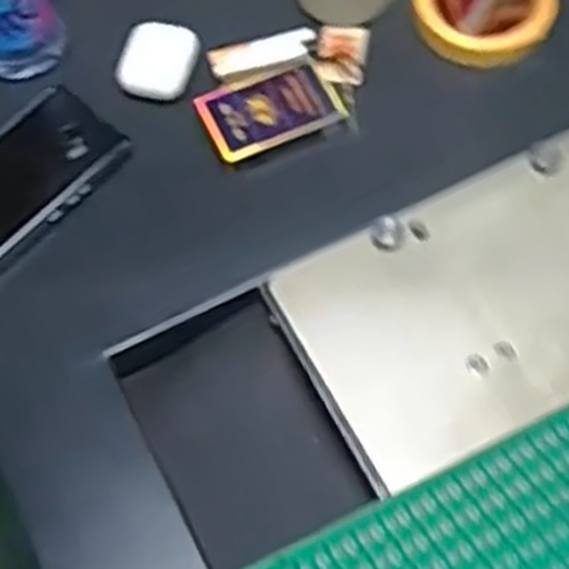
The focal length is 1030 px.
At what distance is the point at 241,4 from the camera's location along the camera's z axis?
34.87 inches

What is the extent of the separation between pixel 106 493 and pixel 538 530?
0.906 feet

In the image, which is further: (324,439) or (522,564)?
(324,439)

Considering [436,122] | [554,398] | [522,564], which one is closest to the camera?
[522,564]

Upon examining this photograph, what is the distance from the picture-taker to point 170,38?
28.96 inches

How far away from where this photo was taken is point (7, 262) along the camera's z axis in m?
0.689

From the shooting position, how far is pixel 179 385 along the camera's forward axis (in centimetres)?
66.9

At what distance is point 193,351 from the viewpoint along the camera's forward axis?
0.674 metres

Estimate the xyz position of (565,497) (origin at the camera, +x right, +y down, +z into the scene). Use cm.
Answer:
(14.9, 11.3, 54.5)

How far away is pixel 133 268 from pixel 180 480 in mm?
147

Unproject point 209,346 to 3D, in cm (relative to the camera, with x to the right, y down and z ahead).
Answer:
(-4.9, 4.0, 67.3)

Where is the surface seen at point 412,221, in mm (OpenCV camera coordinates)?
(84, -41, 676)

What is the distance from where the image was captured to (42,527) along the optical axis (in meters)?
0.657

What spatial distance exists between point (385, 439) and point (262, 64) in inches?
11.63

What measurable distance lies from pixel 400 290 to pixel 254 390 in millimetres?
113

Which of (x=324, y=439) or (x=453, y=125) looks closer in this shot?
(x=324, y=439)

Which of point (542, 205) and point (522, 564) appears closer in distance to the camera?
point (522, 564)

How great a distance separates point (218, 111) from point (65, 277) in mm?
152

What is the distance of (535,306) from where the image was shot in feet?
2.103

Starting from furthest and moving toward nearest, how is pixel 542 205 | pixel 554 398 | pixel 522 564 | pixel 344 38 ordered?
pixel 344 38, pixel 542 205, pixel 554 398, pixel 522 564

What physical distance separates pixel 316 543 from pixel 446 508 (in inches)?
2.86

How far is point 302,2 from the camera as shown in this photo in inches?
29.59

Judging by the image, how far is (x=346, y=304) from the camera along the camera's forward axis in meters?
0.657
